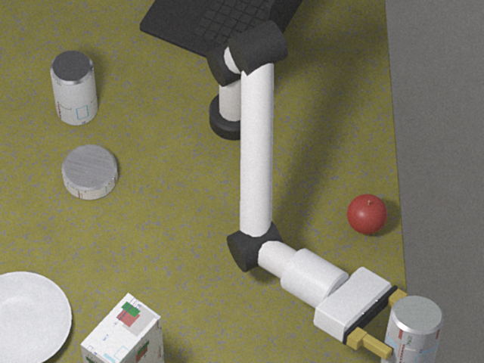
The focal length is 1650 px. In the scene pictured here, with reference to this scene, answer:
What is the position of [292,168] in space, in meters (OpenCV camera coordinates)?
(0.079, -0.021, 2.591)

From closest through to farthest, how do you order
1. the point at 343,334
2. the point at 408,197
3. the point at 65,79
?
1. the point at 343,334
2. the point at 65,79
3. the point at 408,197

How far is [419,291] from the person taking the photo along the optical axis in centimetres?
321.2

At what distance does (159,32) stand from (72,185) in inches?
13.06

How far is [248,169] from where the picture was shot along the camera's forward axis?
238.5cm

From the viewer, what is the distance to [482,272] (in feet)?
10.613

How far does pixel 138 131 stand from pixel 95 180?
13.2cm

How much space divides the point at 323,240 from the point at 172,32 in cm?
45.2

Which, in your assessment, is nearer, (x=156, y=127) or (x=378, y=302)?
(x=378, y=302)

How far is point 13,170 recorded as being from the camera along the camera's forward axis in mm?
2583

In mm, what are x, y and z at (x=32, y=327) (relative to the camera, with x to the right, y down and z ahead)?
(-311, 217, 2439)

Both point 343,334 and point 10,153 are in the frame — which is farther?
point 10,153

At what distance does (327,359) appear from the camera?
242.2cm

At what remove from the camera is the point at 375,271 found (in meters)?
2.498

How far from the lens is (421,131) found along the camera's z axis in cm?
340.3

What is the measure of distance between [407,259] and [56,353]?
1.024 m

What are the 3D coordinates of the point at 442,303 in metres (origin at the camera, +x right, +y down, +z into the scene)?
(0.390, 0.237, 3.199)

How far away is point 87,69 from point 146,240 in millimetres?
278

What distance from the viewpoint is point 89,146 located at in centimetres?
256.6

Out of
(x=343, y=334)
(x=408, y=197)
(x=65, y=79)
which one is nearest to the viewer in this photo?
(x=343, y=334)

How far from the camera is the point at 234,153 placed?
260.3 centimetres

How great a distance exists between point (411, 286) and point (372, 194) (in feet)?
2.431
